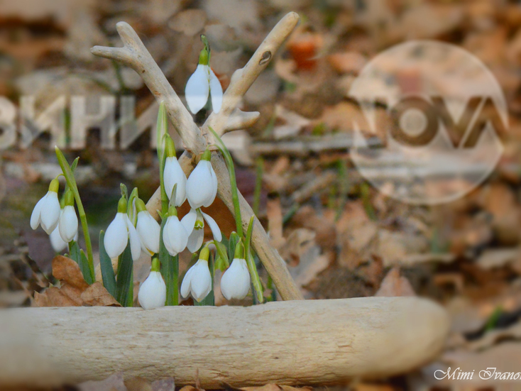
Which of the green flower stem at (164, 199) and the spot at (266, 152) is at the greater distance from the camera? Use a full sentence.
Of the pair the green flower stem at (164, 199) and the spot at (266, 152), the one farther out is the spot at (266, 152).
Which of the spot at (475, 312) and the spot at (29, 32) is at the greater distance from the camera? Use a full sentence.
Of the pair the spot at (475, 312) and the spot at (29, 32), the one farther out is the spot at (29, 32).
How far into the scene is the spot at (309, 314), counting from the camera? Use a full sentence.
The spot at (309, 314) has a depth from the camera of 24.3 centimetres.
how far is the spot at (266, 152) from the green flower stem at (164, 199) in real life
Use a full sentence.
In the real scene, the green flower stem at (164, 199) and the spot at (266, 152) are separated by 14.3 centimetres, point to point.
